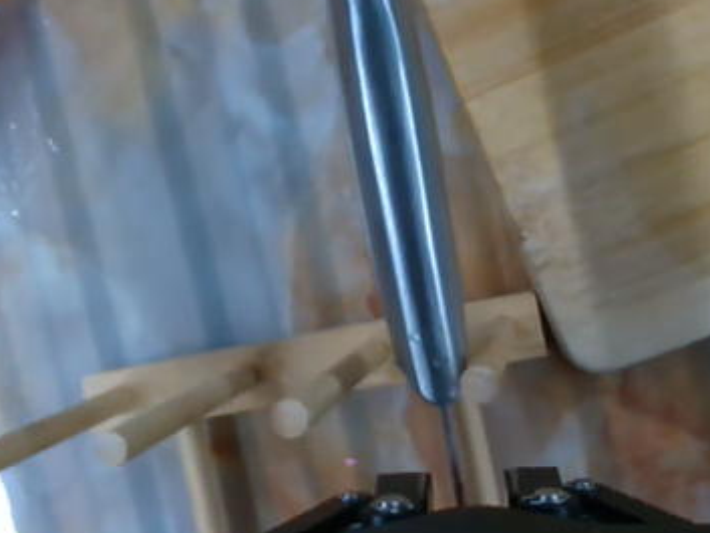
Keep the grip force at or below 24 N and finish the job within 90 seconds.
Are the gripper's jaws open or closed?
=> Open, with a gap between them
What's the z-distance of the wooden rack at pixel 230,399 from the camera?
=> 29.7 centimetres.
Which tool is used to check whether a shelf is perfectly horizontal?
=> A spirit level
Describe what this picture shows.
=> A shiny silver handle-like object points down toward a black gripper, with a pale wooden peg rack behind it and a flat wooden board at the upper right, on a shiny, mottled surface.
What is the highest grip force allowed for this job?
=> 24 N
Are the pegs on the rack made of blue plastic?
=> No, they're pale wood
